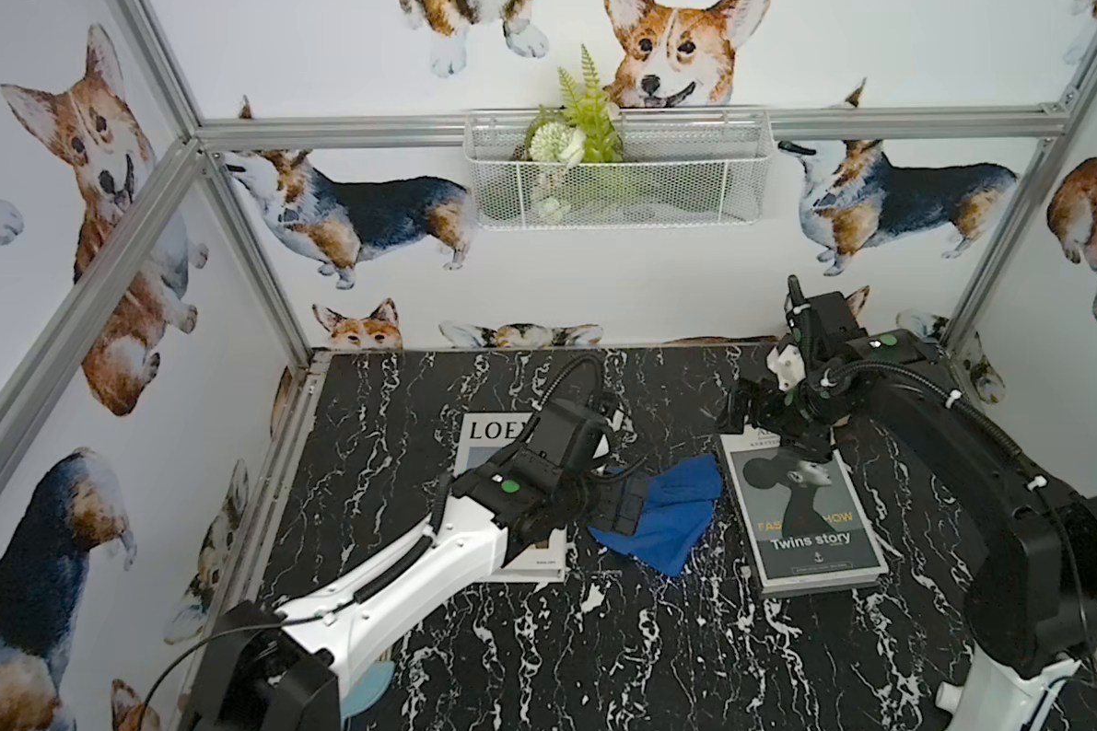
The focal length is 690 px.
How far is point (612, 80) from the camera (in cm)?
91.9
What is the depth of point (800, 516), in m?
0.98
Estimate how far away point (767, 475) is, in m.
1.02
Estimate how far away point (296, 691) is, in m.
0.42
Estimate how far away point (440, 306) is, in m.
1.20
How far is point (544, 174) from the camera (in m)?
0.88
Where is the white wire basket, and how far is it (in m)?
(715, 165), 0.856 m
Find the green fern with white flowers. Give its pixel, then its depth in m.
(583, 131), 0.833 m
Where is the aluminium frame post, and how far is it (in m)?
(1061, 118), 0.936 m
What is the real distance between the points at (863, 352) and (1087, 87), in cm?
59.6
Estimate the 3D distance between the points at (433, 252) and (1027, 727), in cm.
98.5
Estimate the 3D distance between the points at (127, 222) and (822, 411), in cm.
82.4
